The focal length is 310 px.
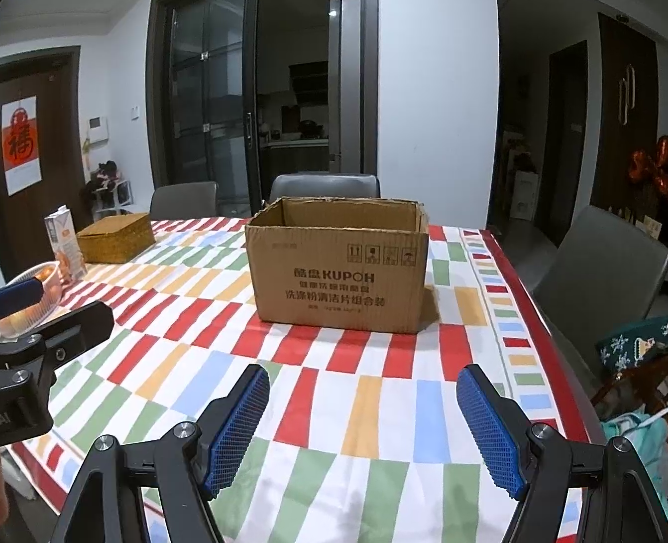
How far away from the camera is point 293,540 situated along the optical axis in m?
0.176

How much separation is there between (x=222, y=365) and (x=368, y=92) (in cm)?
142.0

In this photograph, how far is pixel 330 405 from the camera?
314mm

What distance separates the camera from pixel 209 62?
1515 millimetres

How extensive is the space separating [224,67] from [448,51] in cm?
130.3

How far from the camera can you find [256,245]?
0.390m

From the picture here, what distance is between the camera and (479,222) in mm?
1487

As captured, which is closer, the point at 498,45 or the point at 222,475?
the point at 222,475

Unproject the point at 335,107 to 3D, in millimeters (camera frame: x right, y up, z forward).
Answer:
(-8, 973, 1640)

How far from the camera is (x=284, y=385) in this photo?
1.122 ft

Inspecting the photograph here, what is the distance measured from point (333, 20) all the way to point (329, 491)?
2.037 m

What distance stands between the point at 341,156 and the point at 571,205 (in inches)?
85.74

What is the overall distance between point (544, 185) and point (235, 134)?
318.0cm

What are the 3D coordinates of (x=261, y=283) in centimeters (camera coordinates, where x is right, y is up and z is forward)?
(-10.0, -1.6, 41.7)

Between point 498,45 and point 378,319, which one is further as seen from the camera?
point 498,45

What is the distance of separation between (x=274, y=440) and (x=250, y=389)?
0.219 m

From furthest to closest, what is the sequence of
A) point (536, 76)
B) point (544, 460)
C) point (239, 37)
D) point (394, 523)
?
point (536, 76), point (239, 37), point (394, 523), point (544, 460)

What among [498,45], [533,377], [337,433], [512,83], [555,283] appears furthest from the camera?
[512,83]

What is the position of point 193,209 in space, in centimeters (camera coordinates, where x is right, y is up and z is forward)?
(-51.1, 22.6, 101.9)

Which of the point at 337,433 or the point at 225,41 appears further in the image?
the point at 225,41

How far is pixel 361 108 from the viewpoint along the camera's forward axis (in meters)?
1.464

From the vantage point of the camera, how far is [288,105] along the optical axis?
3581 millimetres

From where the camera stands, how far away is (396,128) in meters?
1.380
